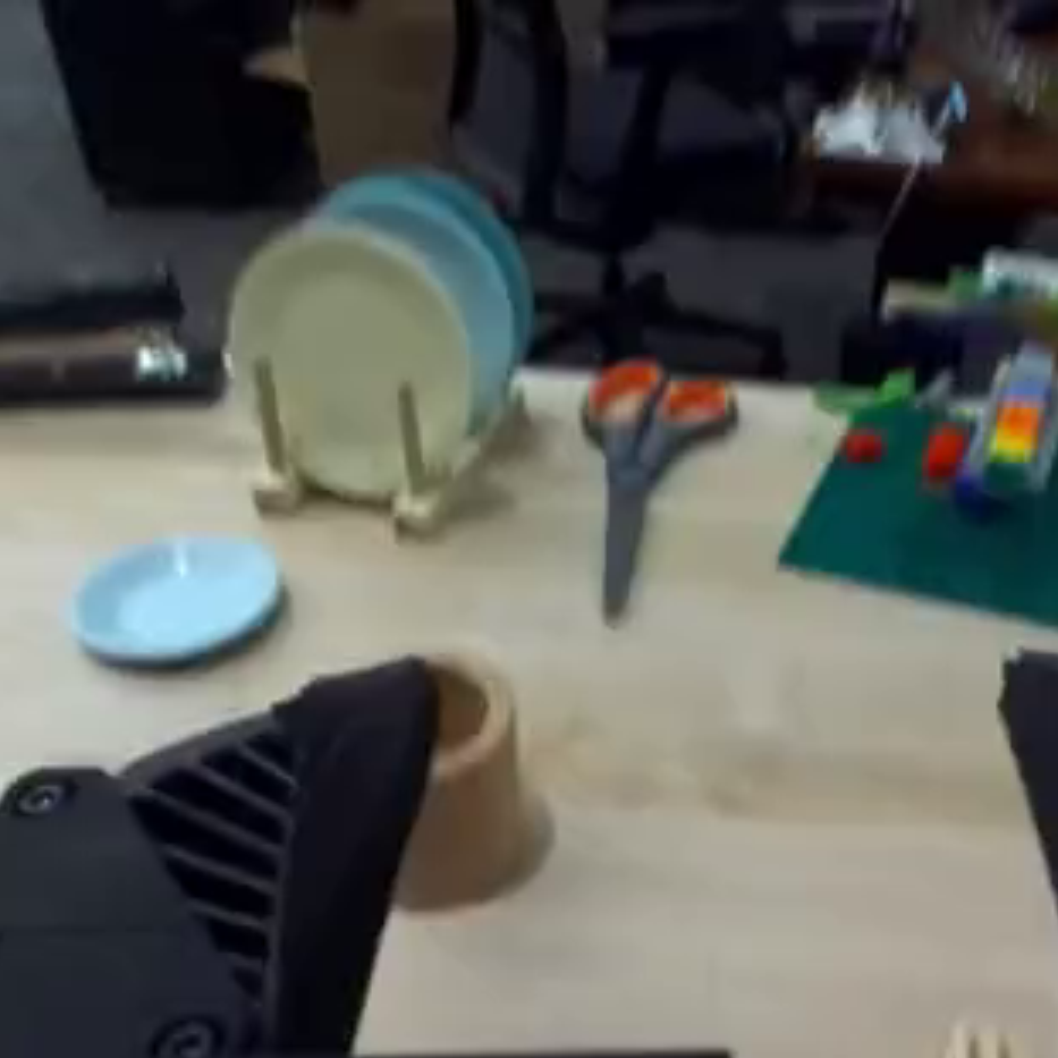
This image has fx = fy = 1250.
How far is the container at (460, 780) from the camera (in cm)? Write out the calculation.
Real size ≈ 7.3 cm
Edge pixels: (466, 904), (498, 671)
Apparent size = √((498 − 466)² + (904 − 671)²) = 235 px
Depth = focal length × real size ÷ apparent size = 1250 × 7.3 ÷ 235 = 38.8 cm
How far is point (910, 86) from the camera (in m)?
1.385
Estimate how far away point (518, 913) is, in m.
0.390
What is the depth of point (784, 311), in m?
2.847
